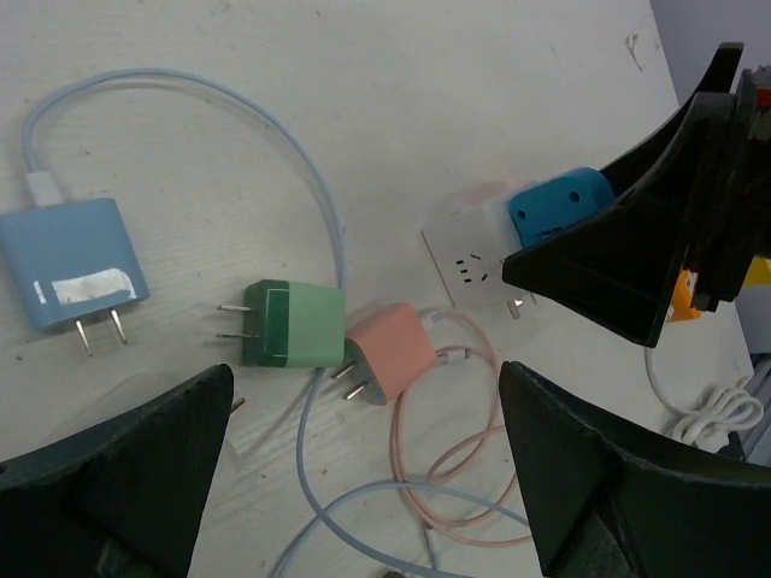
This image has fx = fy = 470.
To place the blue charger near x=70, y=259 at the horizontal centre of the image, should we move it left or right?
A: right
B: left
A: right
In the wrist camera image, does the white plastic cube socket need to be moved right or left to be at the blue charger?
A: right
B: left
B: left
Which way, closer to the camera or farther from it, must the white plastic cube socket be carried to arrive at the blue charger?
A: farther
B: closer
B: closer
